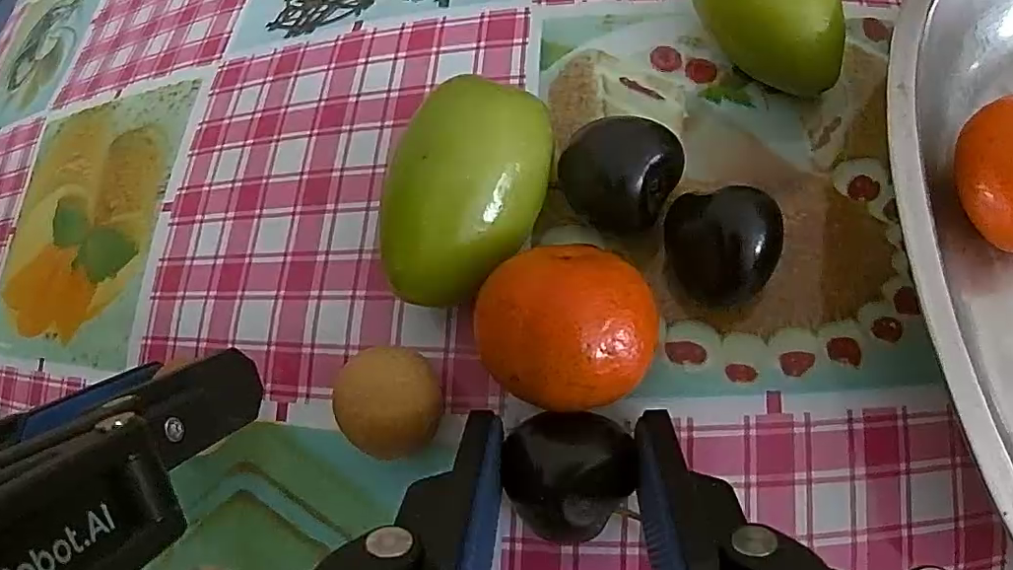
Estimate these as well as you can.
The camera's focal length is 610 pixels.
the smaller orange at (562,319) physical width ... 0.037 meters
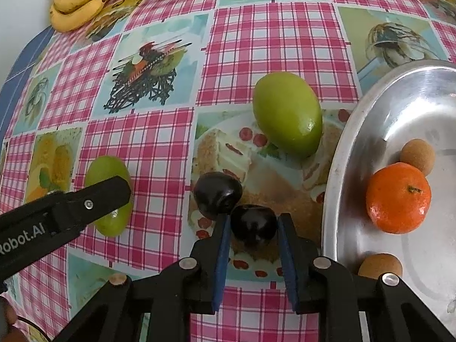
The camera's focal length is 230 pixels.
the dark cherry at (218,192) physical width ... 0.026 meters
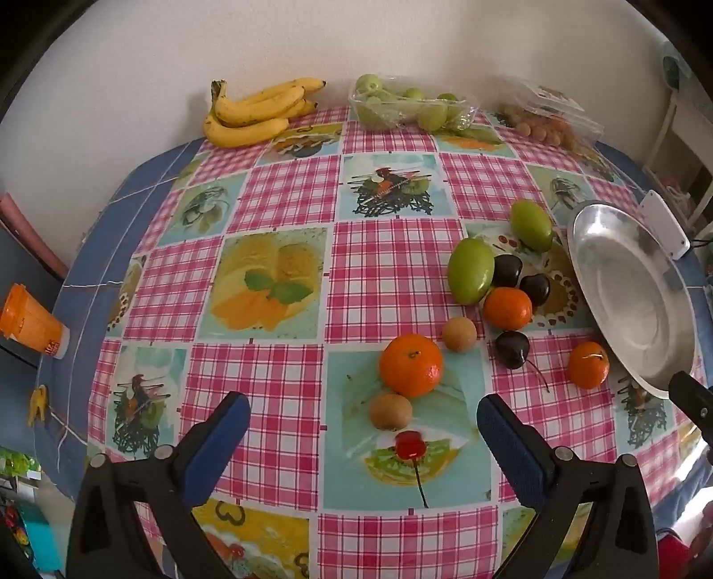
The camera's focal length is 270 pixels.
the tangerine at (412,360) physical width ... 0.039 meters
